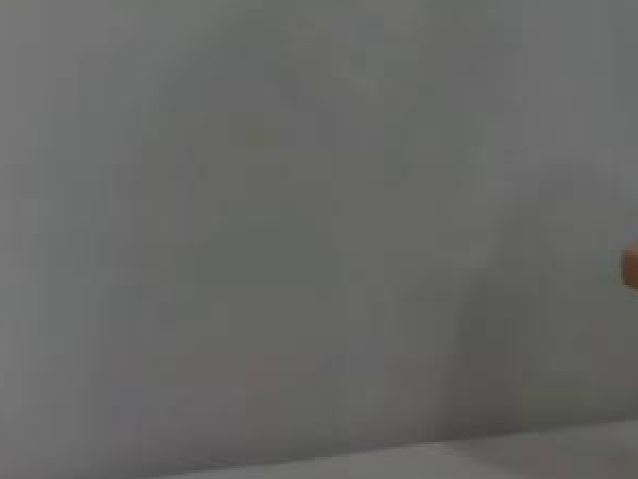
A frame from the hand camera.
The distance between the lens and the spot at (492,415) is 0.618 m.
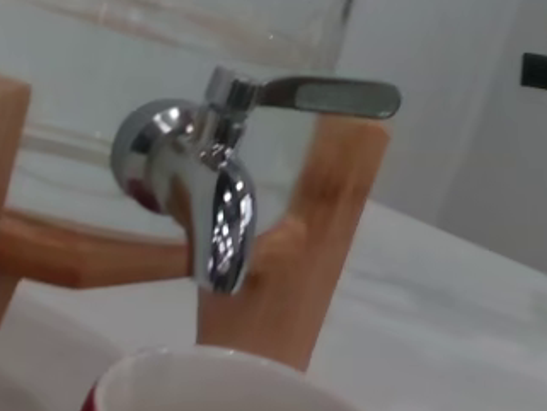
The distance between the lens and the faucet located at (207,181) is 0.267 m.
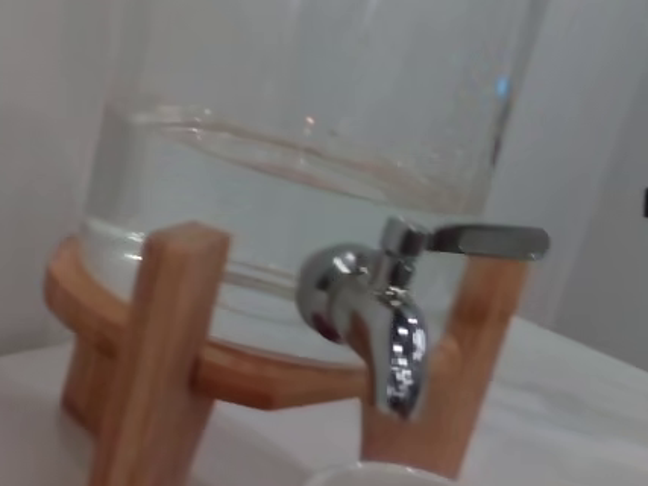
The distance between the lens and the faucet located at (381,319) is 0.273 m.
